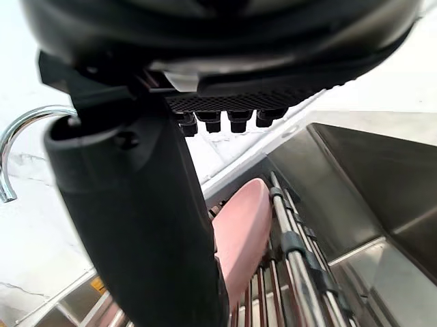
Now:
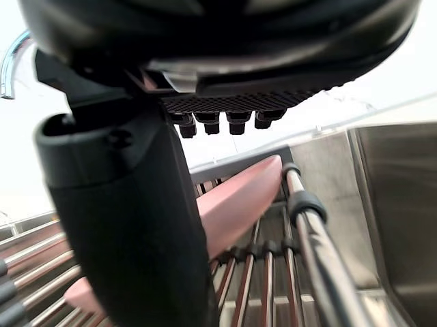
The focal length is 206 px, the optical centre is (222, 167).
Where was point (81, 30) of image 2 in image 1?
on the gripper
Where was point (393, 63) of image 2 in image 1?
hidden
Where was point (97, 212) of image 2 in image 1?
on the gripper
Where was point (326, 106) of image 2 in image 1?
hidden
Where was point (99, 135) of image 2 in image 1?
on the gripper
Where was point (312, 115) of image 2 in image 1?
hidden
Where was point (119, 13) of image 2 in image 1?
on the gripper
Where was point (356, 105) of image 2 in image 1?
hidden
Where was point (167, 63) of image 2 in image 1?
on the gripper
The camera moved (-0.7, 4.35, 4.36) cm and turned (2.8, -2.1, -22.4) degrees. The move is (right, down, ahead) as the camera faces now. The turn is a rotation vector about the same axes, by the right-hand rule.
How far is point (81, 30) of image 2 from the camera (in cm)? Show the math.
In image 1: it moves with the camera, so can't triangulate
Depth by eye ≈ 4.5 cm
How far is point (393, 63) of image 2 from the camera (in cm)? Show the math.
In image 1: hidden, so can't triangulate
Depth by eye ≈ 33.1 cm
